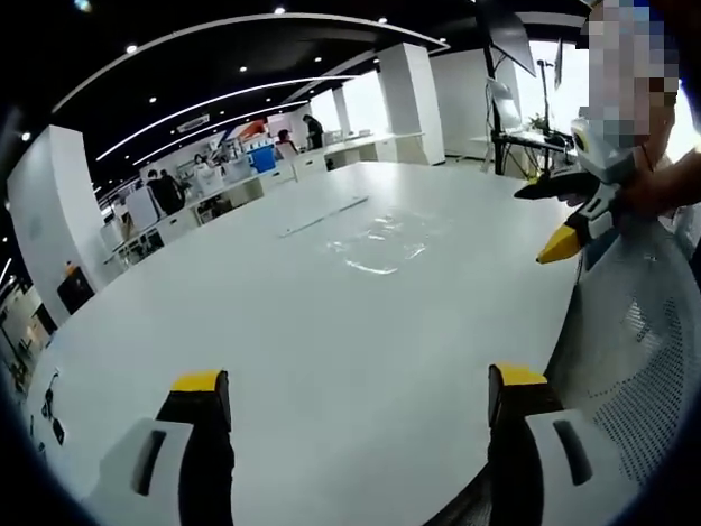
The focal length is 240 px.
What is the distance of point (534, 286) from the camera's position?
261 millimetres

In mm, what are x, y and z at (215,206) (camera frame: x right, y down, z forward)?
(-2719, -1127, 4152)

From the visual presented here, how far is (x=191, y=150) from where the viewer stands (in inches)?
195.40

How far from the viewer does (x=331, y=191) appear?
2.821ft

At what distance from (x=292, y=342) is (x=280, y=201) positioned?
0.76 meters

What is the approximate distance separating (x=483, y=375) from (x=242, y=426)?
252 millimetres

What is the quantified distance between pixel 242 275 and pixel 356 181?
64.0 centimetres

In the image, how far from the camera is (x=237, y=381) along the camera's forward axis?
0.24 m

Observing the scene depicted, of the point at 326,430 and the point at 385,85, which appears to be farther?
the point at 385,85

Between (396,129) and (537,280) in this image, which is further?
(396,129)

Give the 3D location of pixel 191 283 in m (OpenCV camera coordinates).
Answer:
(-0.389, 0.049, 0.484)

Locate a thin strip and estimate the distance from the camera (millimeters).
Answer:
(322, 214), 657 millimeters

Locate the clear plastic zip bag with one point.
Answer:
(378, 237)

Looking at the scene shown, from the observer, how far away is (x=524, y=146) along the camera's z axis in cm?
64.1

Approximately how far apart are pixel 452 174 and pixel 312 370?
0.84m

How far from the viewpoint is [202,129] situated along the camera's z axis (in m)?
4.79

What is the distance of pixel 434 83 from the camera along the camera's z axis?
3.64 meters

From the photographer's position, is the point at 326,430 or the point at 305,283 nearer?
the point at 326,430

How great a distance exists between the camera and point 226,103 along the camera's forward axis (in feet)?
14.62
